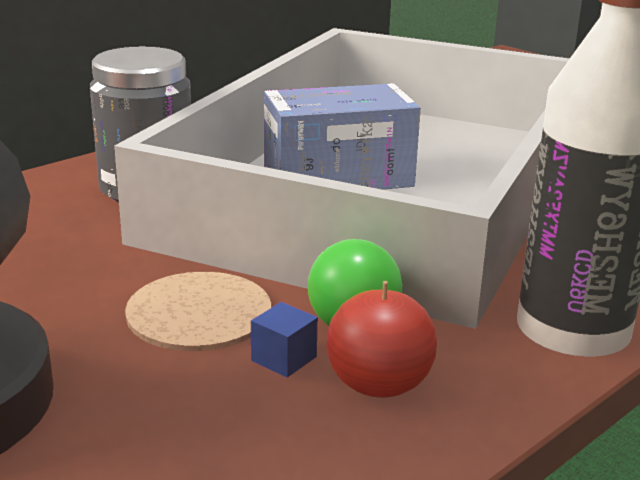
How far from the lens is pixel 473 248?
21.58 inches

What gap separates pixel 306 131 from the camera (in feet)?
2.34

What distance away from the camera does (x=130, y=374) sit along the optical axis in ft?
1.70

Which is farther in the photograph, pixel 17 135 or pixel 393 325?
pixel 17 135

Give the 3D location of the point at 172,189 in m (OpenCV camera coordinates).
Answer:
(-0.099, -0.034, 0.623)

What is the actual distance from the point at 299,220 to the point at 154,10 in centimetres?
55.8

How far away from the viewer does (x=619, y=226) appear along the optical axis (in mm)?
507

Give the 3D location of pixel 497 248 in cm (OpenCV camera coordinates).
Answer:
(11.2, 0.5, 58.2)

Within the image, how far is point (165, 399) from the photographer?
49.8 cm

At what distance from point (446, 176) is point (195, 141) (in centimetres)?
21.7

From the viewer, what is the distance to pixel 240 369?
52.5cm

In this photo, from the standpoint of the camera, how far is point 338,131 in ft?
2.36

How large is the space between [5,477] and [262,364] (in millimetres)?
152

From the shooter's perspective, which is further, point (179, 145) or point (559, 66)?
point (559, 66)

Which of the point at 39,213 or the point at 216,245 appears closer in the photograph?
the point at 216,245

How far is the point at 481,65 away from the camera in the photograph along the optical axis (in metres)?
0.88

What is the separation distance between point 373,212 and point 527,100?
37.0cm

